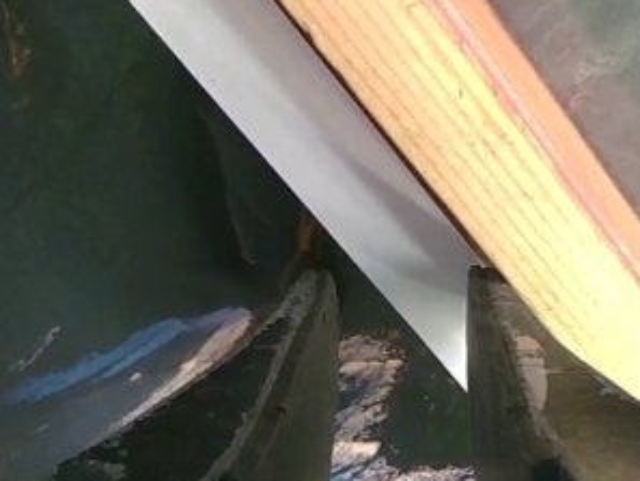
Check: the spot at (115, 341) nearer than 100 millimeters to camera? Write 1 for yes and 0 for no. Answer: 0
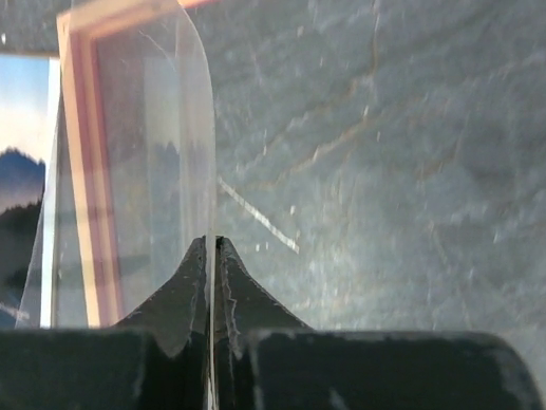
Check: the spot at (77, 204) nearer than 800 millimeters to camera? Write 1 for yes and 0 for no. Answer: 1
